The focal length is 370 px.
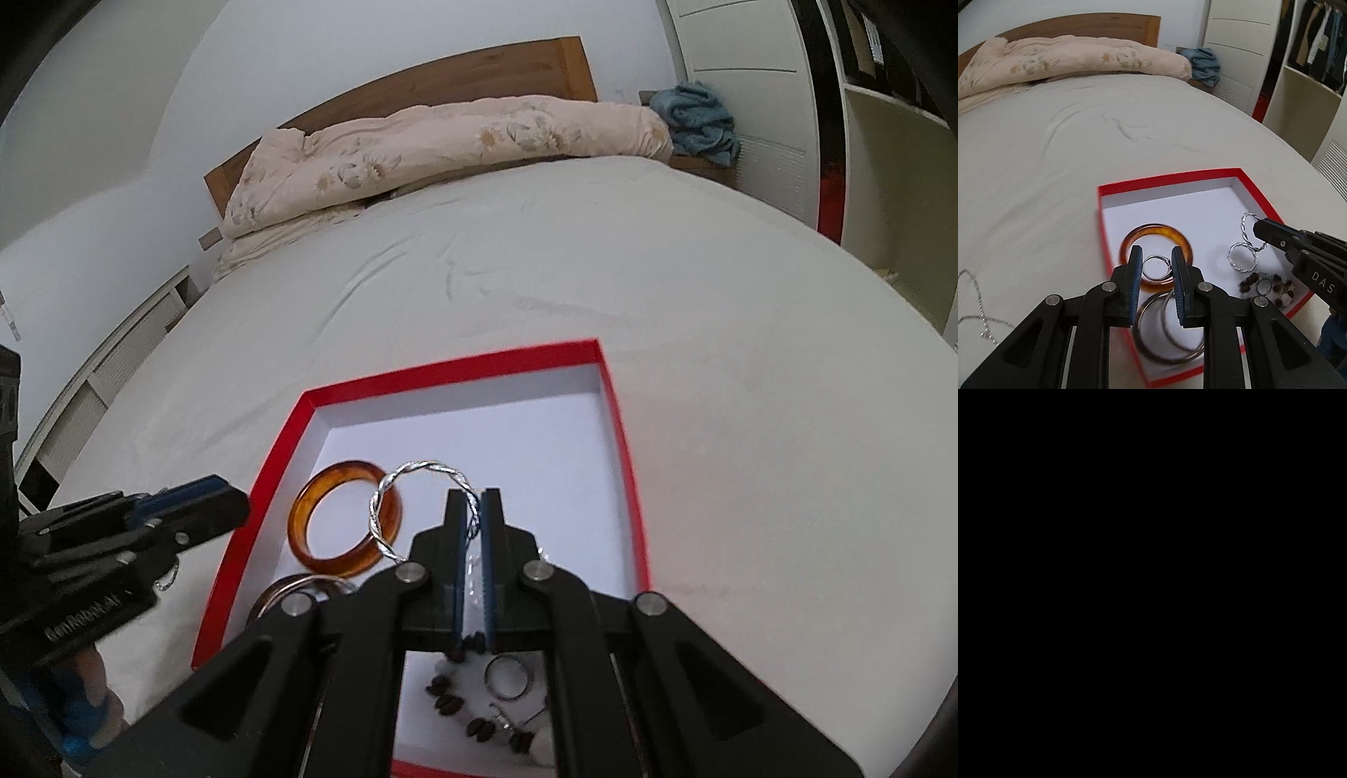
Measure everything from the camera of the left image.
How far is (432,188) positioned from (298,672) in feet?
3.853

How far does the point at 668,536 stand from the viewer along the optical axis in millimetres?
143

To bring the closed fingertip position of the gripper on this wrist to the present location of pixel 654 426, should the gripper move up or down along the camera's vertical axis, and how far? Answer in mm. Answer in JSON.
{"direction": "up", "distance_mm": 23}

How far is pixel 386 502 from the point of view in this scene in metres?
0.185

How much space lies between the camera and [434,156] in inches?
36.29

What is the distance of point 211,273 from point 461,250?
76.63 inches

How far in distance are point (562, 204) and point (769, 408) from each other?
0.491 metres

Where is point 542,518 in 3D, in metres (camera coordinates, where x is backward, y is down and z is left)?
(-0.165, 0.054, -0.032)

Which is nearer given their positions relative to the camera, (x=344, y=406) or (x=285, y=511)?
(x=285, y=511)

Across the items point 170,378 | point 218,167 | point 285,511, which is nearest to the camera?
point 285,511

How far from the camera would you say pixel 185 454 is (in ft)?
1.004

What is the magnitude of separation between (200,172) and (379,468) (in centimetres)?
204.6

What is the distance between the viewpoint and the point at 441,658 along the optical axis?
0.128 meters

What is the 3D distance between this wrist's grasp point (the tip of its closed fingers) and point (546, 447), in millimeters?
76

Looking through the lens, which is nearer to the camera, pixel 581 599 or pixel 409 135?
pixel 581 599

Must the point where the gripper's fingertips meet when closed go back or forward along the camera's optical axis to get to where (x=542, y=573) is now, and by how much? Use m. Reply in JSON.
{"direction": "back", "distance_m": 0.052}

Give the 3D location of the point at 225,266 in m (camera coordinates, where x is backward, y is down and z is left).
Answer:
(-1.171, -0.557, 1.008)

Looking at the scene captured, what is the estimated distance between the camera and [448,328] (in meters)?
0.325

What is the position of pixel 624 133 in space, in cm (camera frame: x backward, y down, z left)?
(-80.1, -79.2, -44.1)

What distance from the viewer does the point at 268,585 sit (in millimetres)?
175

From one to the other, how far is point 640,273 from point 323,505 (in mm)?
332

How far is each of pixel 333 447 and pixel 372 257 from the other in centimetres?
43.8

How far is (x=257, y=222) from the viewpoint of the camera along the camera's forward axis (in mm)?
1079

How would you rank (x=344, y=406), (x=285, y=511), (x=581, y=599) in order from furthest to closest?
(x=344, y=406), (x=285, y=511), (x=581, y=599)

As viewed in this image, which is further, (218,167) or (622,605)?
(218,167)

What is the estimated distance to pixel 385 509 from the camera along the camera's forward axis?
0.183 metres

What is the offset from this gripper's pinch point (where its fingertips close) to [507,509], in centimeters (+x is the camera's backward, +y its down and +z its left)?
(-4.5, 1.6, -1.6)
